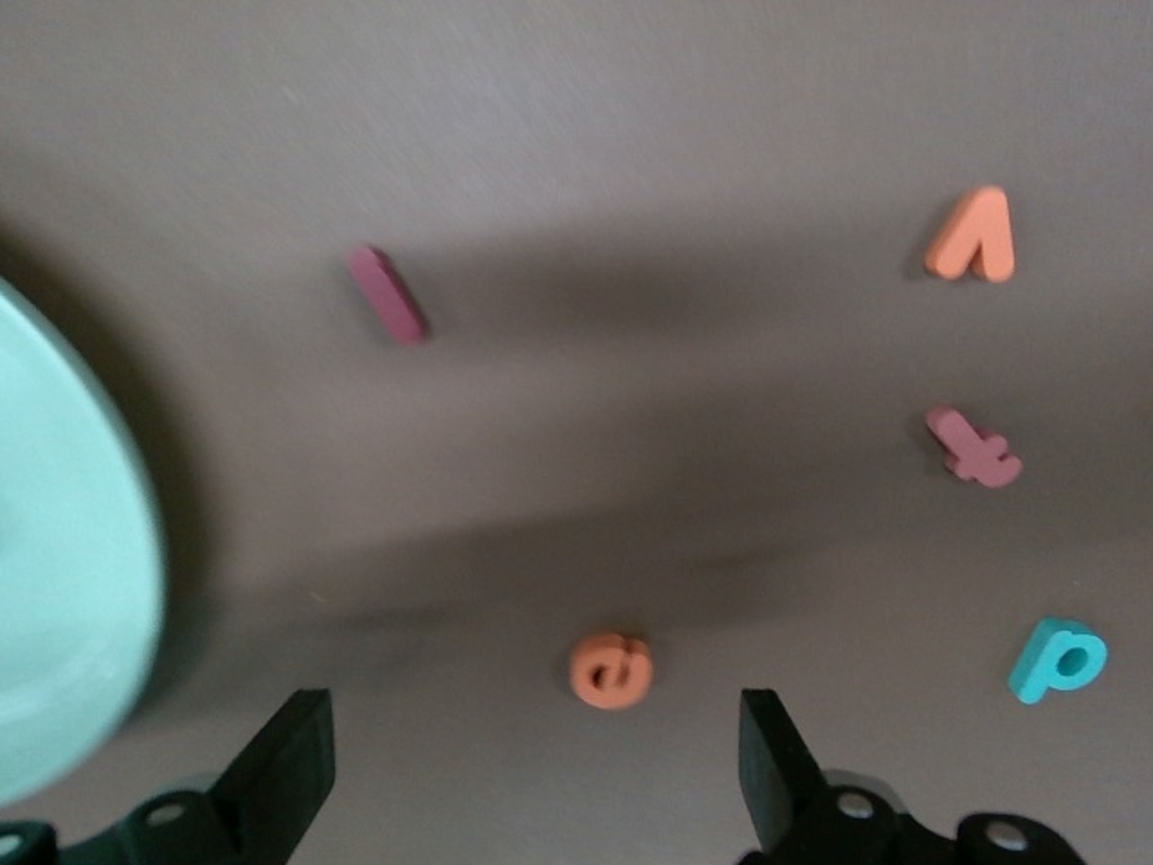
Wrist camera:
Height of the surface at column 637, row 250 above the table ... 0.00 metres
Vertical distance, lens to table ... 0.20 metres
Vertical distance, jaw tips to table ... 0.06 metres
